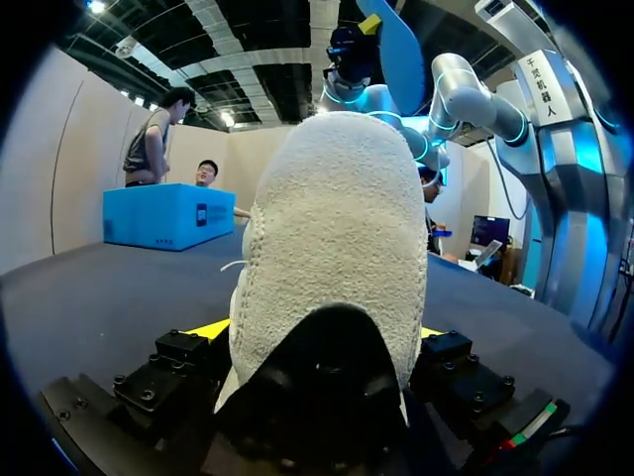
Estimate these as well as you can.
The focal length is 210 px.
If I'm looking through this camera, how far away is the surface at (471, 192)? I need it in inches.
Roughly 82.0 in.
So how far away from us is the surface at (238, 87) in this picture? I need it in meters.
Close to 3.831 m.
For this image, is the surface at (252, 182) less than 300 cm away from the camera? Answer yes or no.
yes
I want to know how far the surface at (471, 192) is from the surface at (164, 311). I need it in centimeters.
~296.1 cm
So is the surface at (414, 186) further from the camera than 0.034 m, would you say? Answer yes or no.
yes
